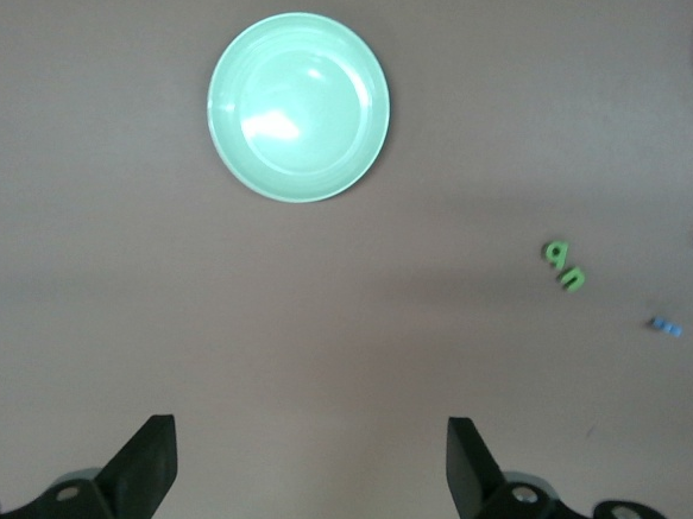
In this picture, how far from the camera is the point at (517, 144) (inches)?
The point at (517, 144) sits about 21.3in away.
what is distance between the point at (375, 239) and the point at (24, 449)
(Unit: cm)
That's roughly 57.0cm.
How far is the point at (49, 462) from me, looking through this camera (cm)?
The camera is 63.2cm from the point at (49, 462).
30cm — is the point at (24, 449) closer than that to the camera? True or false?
false
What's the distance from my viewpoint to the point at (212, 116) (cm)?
Somewhere near 51.1cm.
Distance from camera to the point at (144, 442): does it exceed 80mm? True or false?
true
